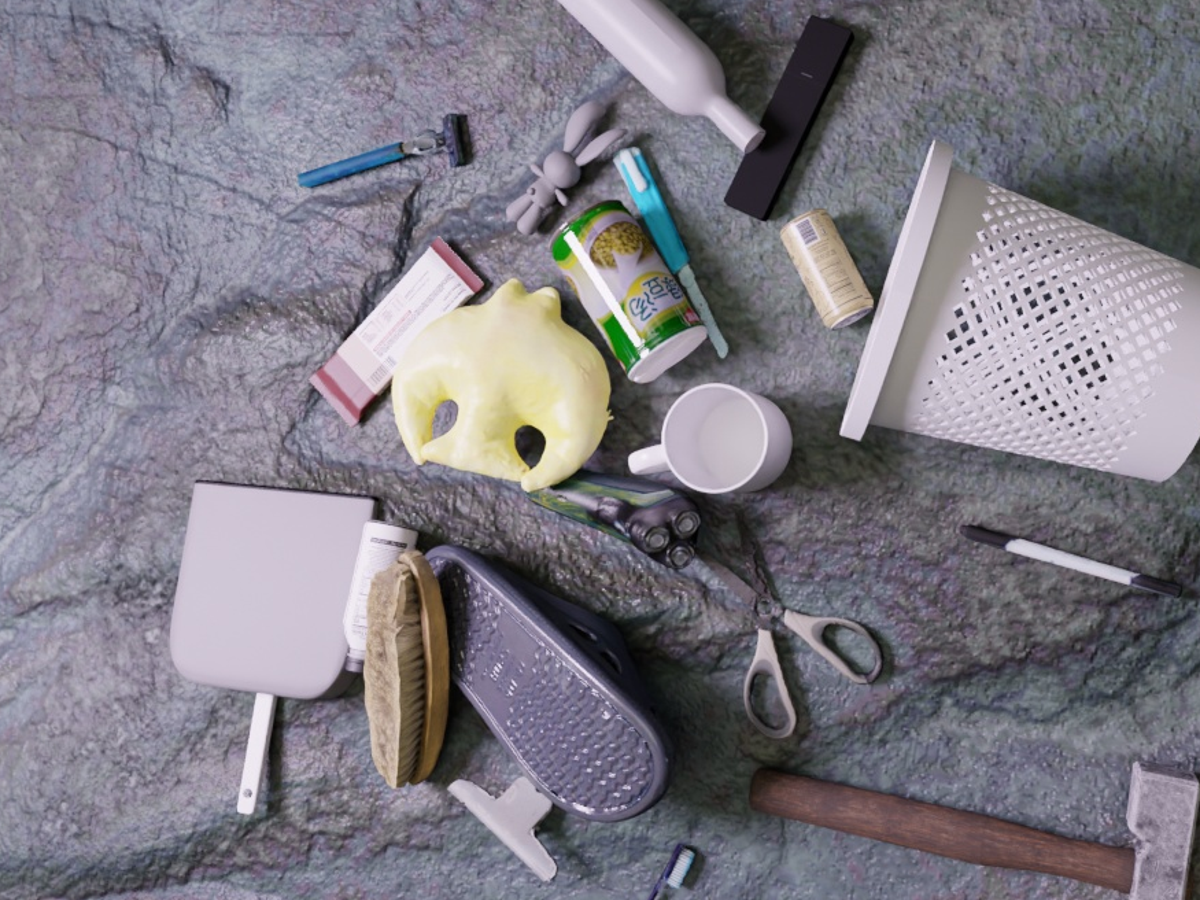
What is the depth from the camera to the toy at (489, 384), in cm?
93.8
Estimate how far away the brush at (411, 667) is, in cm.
93.6
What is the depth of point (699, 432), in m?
0.852
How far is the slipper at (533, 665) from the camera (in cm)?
92.6
